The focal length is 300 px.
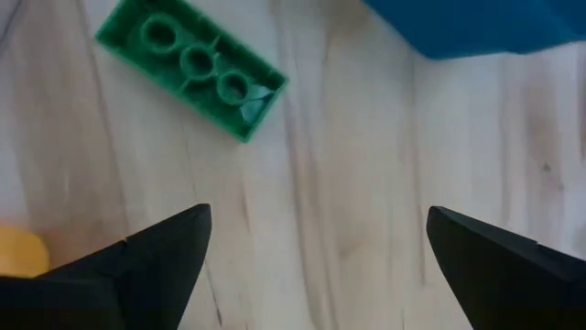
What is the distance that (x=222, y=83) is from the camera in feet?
0.383

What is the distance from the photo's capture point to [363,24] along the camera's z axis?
153 mm

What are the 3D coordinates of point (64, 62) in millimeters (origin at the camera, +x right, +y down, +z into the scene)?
(-95, -43, 122)

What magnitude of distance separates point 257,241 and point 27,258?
92 mm

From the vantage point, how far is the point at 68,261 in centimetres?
12.7

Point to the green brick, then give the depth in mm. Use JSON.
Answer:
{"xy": [190, 65], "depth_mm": 114}

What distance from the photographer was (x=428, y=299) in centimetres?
17.8

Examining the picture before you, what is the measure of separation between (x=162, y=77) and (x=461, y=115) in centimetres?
16.0

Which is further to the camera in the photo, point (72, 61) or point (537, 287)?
point (72, 61)

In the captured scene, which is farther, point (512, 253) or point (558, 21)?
point (558, 21)

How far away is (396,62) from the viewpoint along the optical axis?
159 millimetres

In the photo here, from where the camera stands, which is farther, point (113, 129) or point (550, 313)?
point (113, 129)

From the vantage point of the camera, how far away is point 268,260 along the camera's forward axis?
15.1 centimetres

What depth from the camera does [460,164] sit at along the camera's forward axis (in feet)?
0.576

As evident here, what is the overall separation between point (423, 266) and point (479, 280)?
0.332ft

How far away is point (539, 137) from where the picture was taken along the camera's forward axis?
189 mm

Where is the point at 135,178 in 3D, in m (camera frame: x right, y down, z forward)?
(-0.071, 0.005, 0.132)

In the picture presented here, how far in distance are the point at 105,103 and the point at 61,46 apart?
0.089ft
